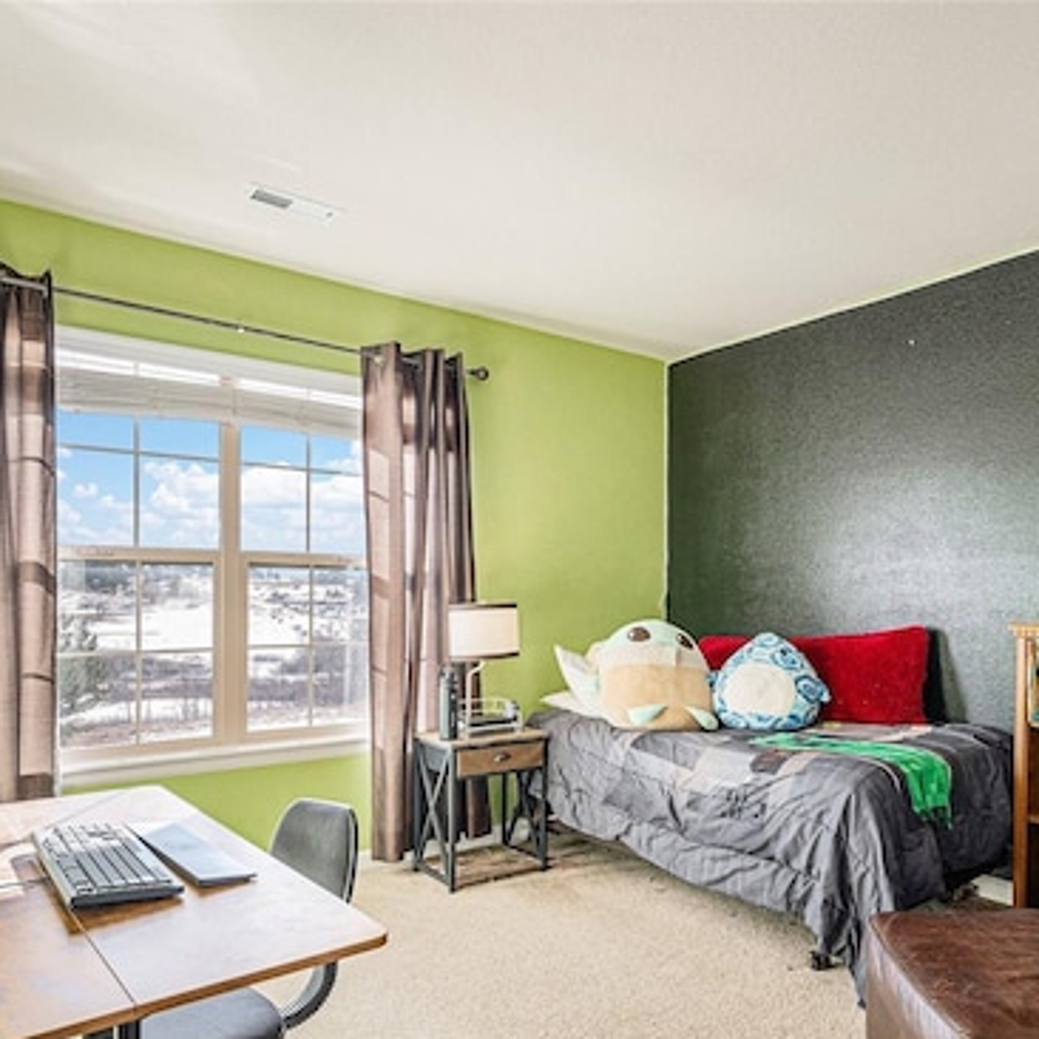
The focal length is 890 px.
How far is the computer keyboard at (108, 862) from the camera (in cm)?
144.0
